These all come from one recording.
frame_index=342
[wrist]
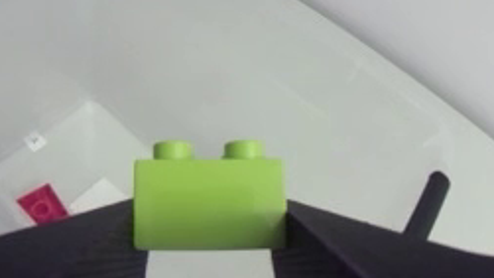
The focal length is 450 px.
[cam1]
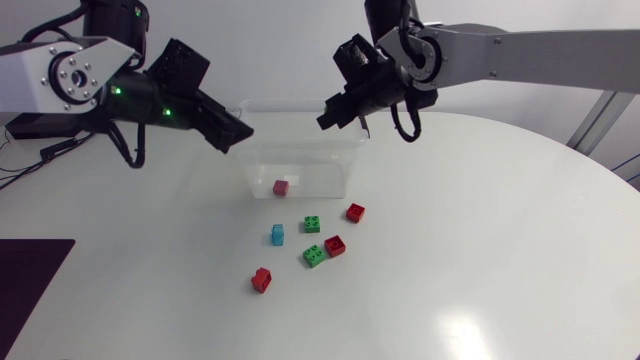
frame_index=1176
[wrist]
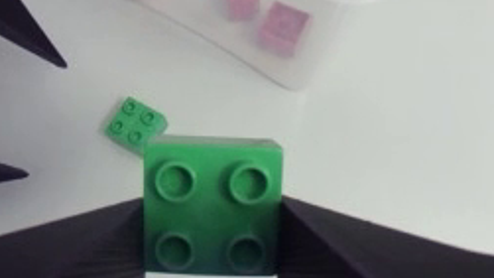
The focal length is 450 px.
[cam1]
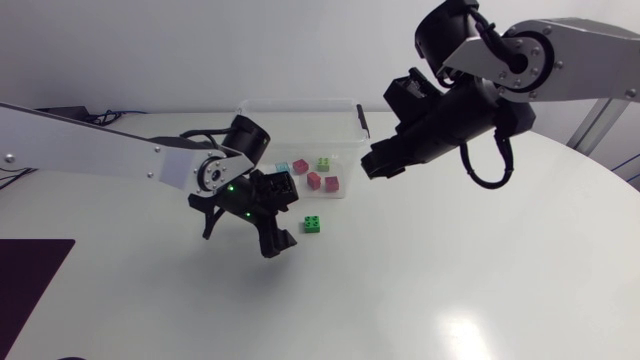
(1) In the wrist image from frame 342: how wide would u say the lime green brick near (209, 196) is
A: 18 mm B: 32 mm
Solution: A
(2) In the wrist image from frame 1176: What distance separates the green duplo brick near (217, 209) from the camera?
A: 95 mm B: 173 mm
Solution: A
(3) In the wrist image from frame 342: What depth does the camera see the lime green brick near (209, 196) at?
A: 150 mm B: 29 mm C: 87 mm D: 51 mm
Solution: C
